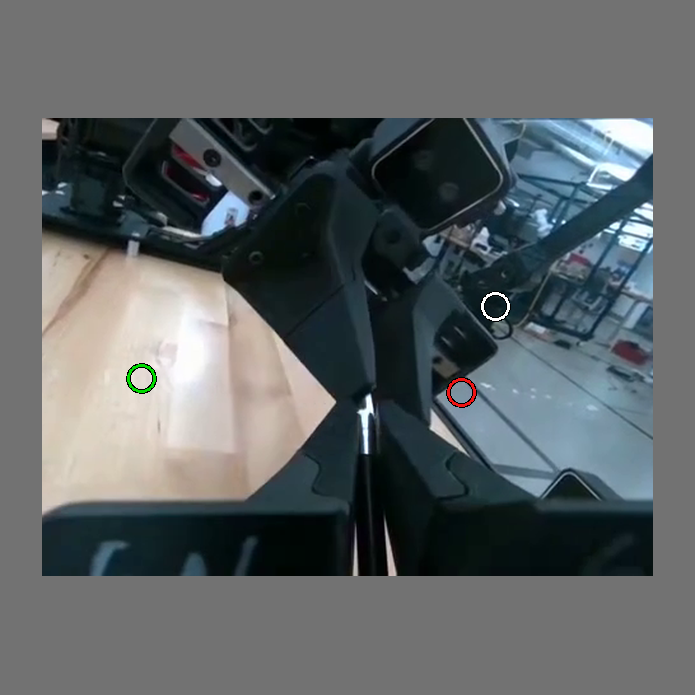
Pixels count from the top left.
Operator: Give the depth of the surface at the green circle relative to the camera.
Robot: Around 28.2cm.
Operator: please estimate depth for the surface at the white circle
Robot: Around 70.7cm.
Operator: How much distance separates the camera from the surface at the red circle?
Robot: Around 274.1cm.
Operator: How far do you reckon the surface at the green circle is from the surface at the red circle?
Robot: Around 262.9cm.
